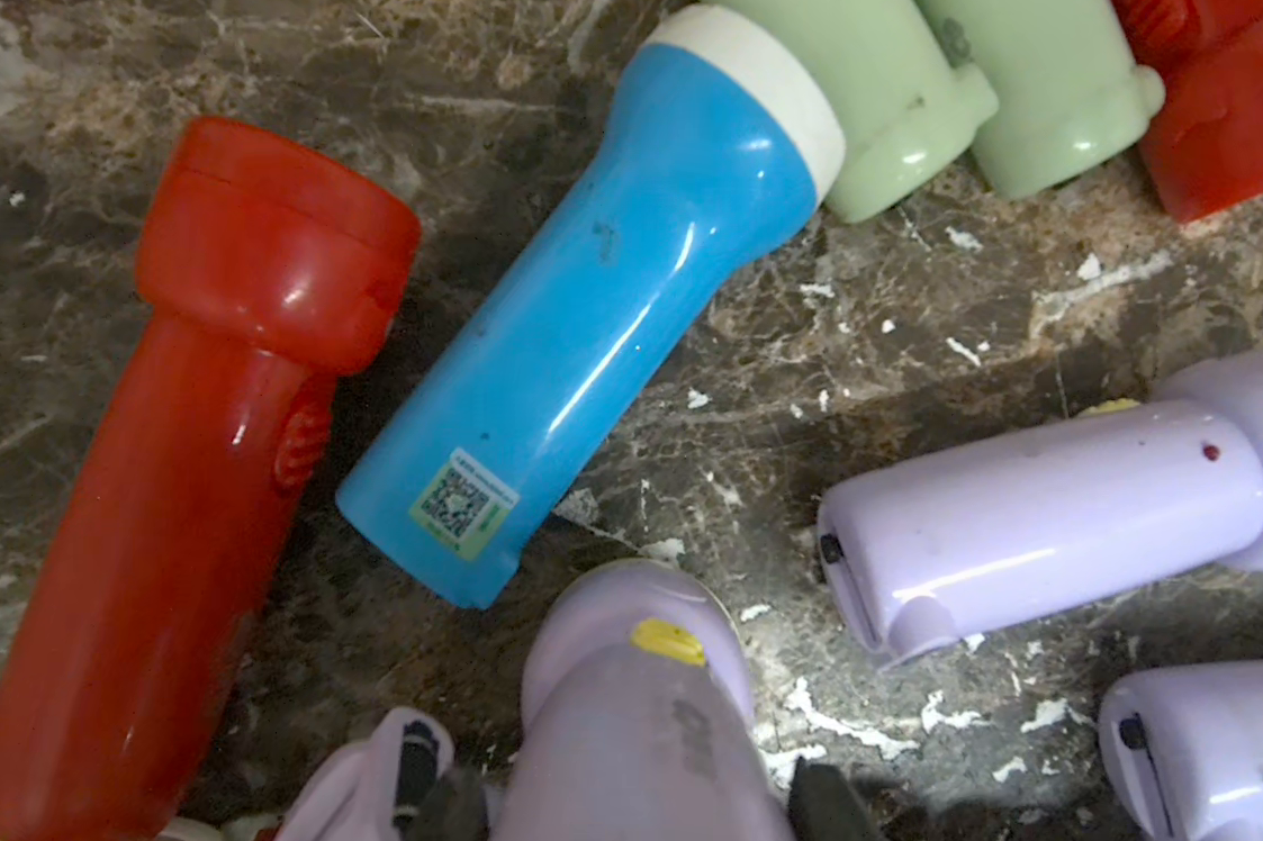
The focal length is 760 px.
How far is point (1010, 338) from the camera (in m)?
0.193
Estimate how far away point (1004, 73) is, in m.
0.167
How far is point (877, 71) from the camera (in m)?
0.155
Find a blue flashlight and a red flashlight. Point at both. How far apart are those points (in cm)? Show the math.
Blue flashlight: pixel (720, 155), depth ≈ 13.9 cm
Red flashlight: pixel (277, 250), depth ≈ 12.7 cm
Offset across the image ≈ 7.8 cm
Depth offset = 13.9 − 12.7 = 1.2 cm
Distance = √(offset across the image² + depth offset²) = √(7.8² + 1.2²) = 7.9 cm
